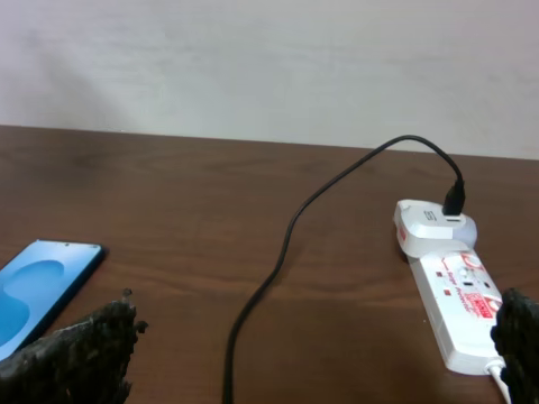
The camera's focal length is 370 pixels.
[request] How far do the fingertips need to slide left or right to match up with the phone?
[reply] 23.0 cm left
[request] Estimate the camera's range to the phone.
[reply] about 27.3 cm
